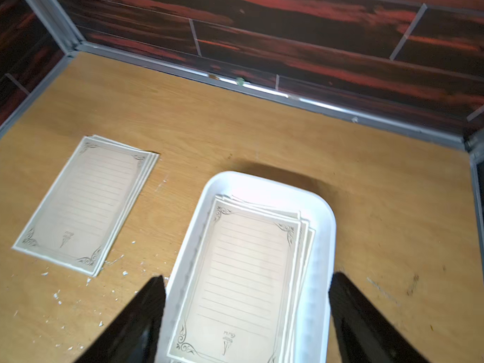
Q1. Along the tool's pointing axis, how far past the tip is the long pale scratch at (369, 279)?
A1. 23.0 centimeters

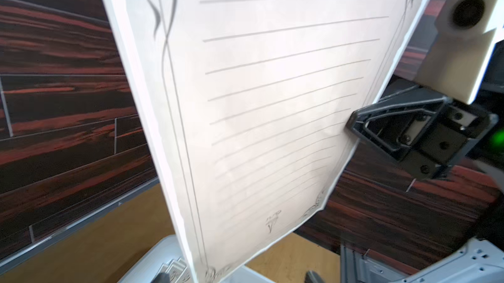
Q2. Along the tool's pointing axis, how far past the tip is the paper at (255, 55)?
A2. 5.1 centimeters

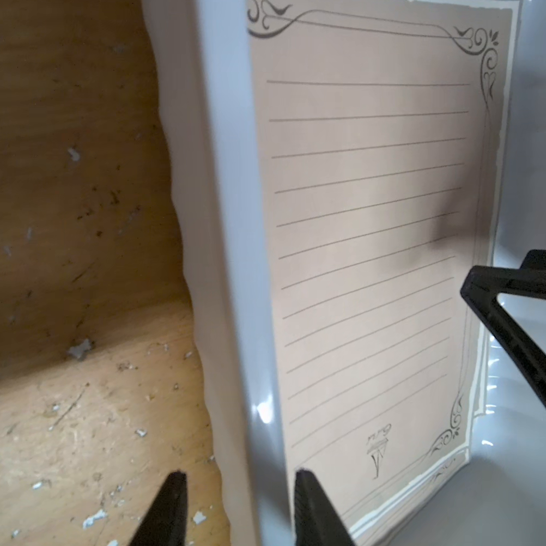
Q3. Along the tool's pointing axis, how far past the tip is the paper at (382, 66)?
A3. 10.2 centimeters

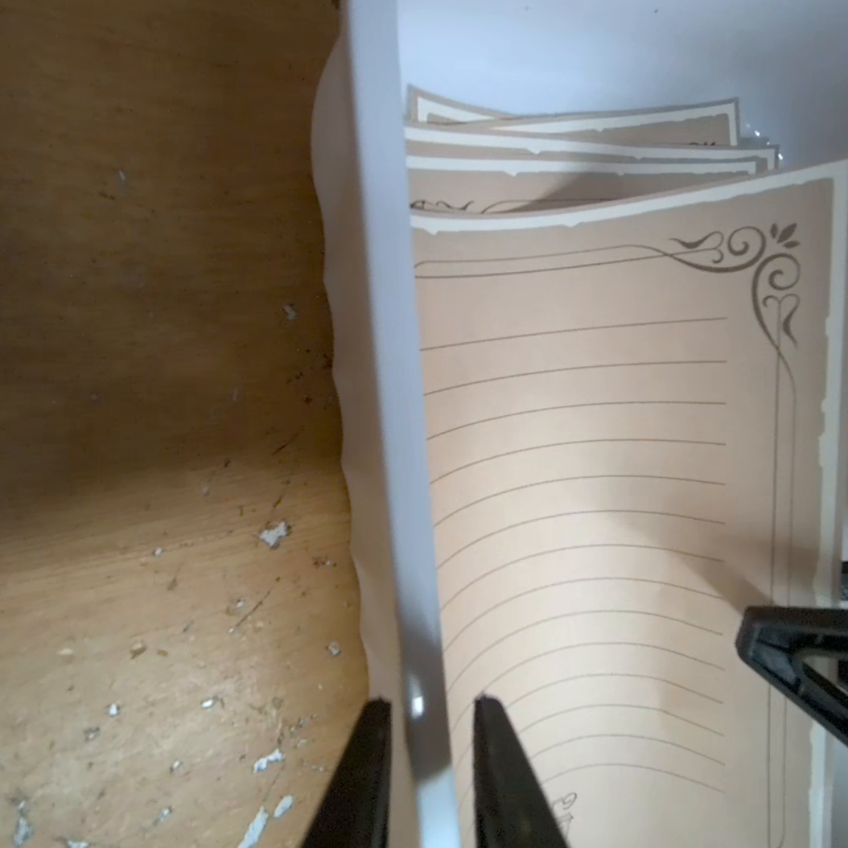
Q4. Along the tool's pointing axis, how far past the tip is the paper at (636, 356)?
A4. 10.4 centimeters

